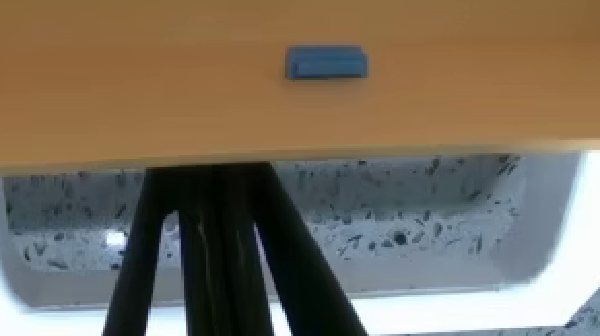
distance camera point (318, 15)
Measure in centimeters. Approximately 14.3 cm.
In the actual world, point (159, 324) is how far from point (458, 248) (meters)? Approximately 0.090 m.
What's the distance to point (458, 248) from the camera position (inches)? Approximately 7.9 in.
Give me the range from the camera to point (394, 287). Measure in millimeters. Approximately 176 mm.
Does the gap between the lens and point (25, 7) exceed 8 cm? Yes.
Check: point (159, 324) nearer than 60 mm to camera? No.
